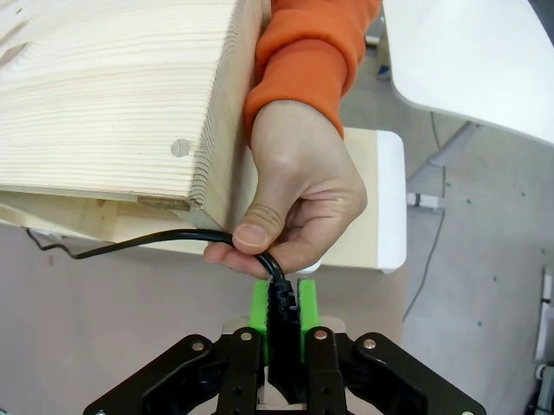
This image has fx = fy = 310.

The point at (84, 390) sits 39.7 cm from the camera.
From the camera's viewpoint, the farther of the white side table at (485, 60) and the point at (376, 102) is the point at (376, 102).
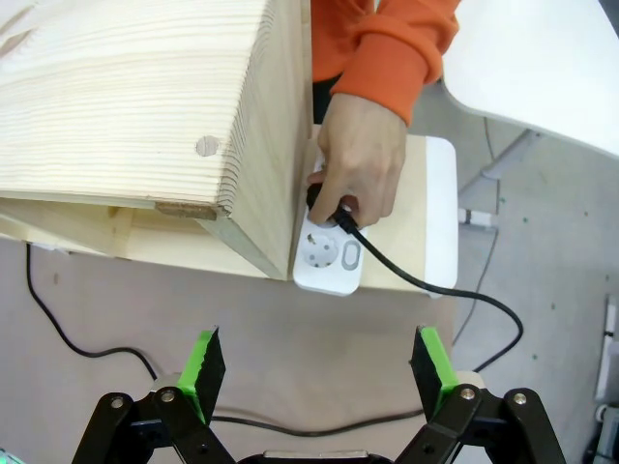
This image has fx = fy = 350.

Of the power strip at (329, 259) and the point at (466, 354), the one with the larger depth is the point at (466, 354).
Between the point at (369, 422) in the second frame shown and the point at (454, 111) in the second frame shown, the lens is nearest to the point at (369, 422) in the second frame shown.
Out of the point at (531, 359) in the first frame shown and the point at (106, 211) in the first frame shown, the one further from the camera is the point at (531, 359) in the first frame shown.
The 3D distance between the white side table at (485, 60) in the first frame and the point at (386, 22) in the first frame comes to 25.9 cm.
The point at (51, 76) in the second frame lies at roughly 12.4 cm from the camera.
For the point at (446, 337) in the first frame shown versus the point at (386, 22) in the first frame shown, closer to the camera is the point at (386, 22) in the first frame shown.
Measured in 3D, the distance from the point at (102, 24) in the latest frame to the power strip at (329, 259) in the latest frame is 28.7 cm.
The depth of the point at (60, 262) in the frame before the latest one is 45.0 cm.
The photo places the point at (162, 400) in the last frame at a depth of 8.7 cm.
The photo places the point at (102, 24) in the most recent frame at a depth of 12.9 cm.
